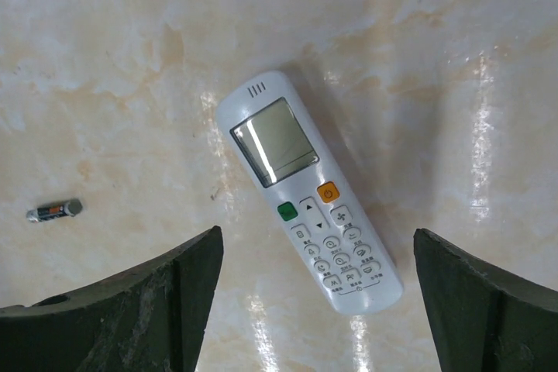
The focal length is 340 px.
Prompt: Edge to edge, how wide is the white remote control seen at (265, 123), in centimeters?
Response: The white remote control seen at (265, 123) has a width of 4.2 cm.

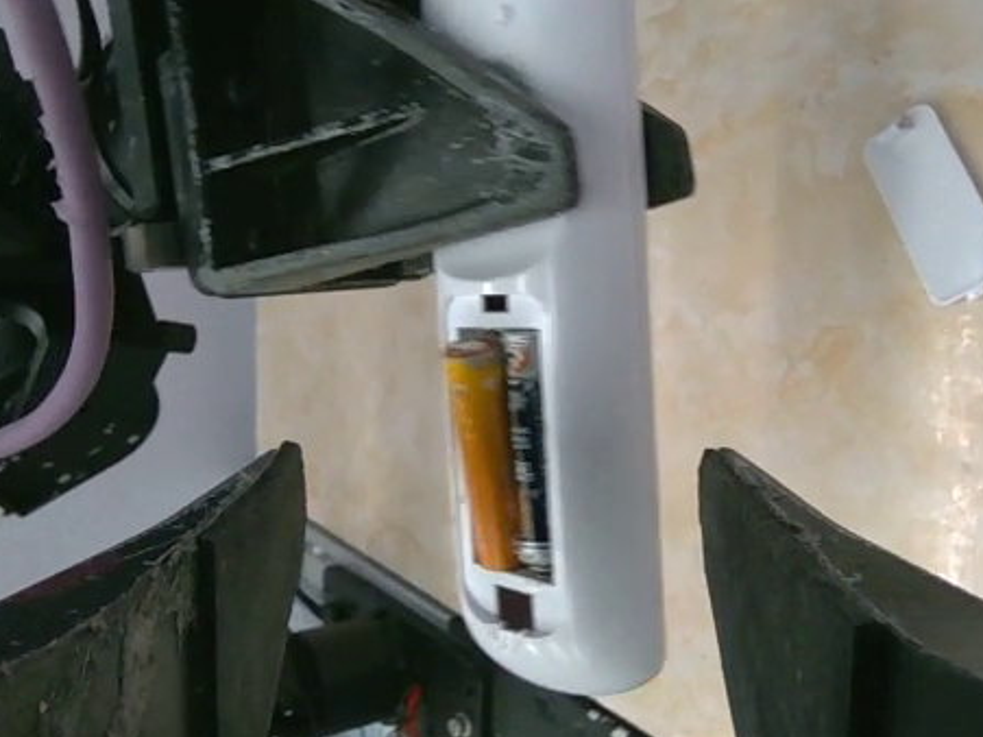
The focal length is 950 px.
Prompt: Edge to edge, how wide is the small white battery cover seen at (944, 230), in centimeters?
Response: The small white battery cover seen at (944, 230) has a width of 2.6 cm.

